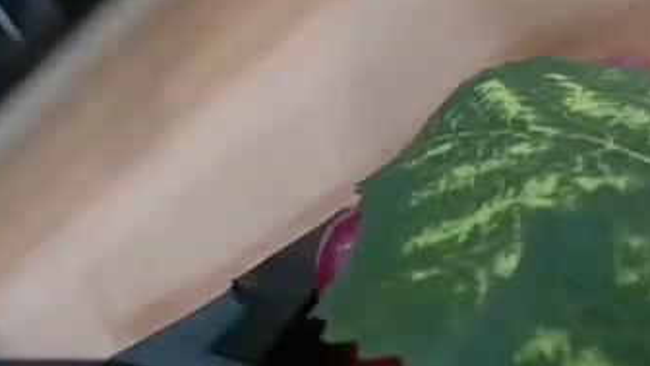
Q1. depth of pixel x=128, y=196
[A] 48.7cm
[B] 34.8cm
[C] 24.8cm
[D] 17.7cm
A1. D

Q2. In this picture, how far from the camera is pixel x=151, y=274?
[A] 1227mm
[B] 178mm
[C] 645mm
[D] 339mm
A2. B

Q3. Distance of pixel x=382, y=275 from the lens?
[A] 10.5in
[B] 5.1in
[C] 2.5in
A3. C

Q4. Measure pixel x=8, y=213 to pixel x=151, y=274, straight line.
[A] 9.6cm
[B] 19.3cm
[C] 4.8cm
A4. C

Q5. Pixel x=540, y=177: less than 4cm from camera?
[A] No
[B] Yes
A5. A

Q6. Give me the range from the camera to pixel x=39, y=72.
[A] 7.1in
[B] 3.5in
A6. A

